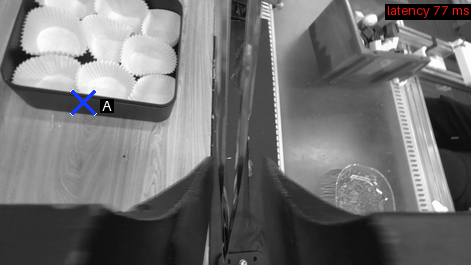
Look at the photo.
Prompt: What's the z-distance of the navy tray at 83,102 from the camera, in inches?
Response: 11.2 inches

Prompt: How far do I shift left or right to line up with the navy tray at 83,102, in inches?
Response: Left: 7.4 inches

